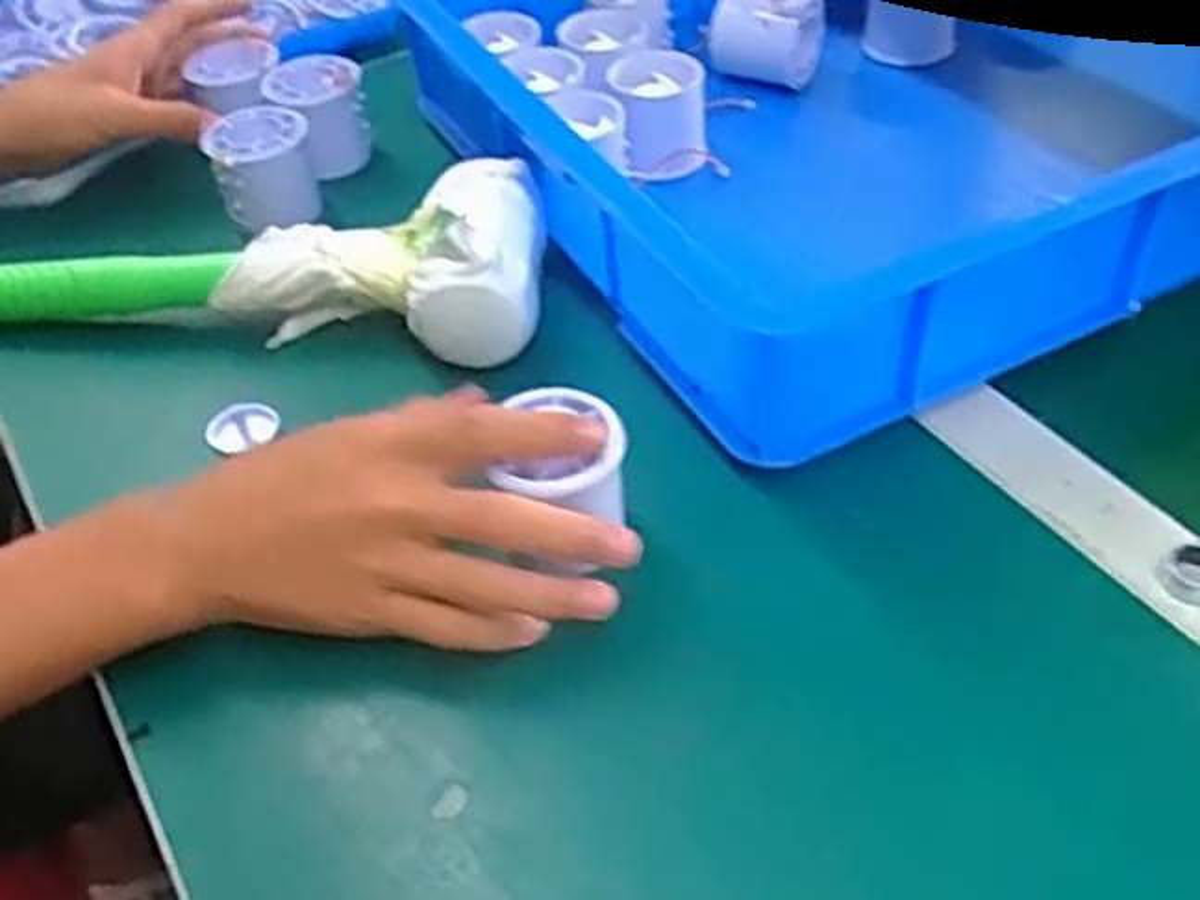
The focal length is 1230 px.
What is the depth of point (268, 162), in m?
0.65
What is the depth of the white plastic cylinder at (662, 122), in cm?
66.9
